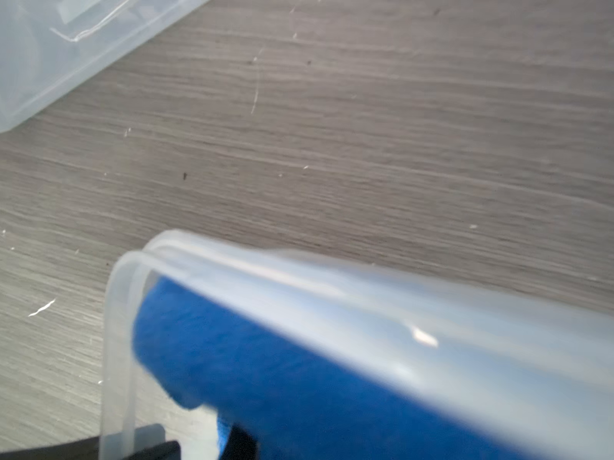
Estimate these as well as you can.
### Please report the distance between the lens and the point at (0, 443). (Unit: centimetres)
17 centimetres

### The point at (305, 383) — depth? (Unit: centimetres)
8 centimetres

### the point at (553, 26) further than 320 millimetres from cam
No

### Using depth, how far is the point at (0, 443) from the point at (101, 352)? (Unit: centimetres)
11 centimetres

